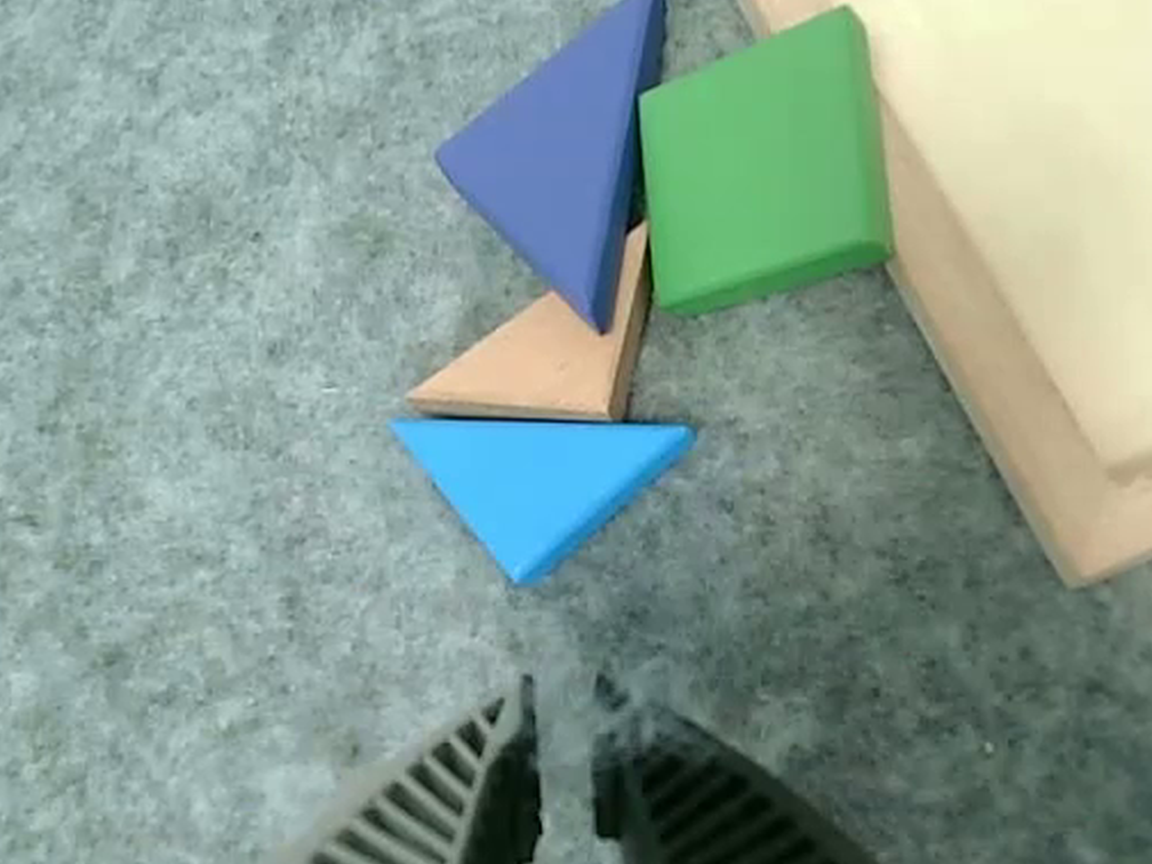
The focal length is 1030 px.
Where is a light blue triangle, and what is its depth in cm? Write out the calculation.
Location: (540, 478)
Endpoints: (540, 579), (543, 419)
Apparent size = √((543 − 540)² + (579 − 419)²) = 160 px
Real size ≈ 2.5 cm
Distance = focal length × real size / apparent size = 1030 × 2.5 / 160 = 16.1 cm
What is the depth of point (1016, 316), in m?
0.15
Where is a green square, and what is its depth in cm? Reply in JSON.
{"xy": [762, 161], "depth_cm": 15.1}
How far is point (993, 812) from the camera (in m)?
0.14
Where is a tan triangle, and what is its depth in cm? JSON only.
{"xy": [563, 362], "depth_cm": 16.0}
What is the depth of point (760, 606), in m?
0.15
